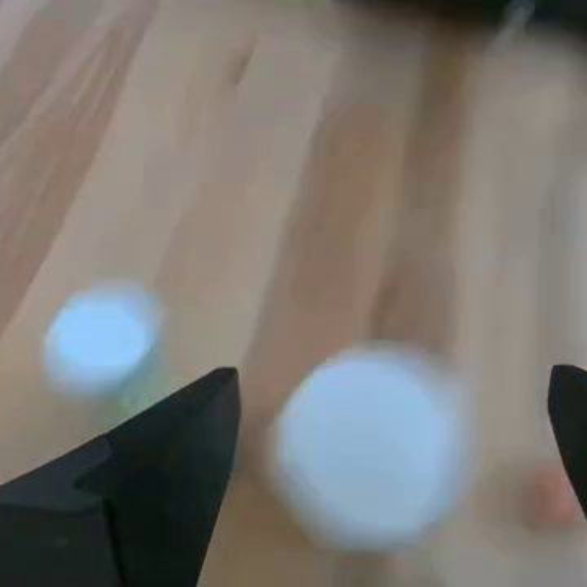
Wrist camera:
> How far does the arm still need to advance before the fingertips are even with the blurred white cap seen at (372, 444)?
0.3 inches
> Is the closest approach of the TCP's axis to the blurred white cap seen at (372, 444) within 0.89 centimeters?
No
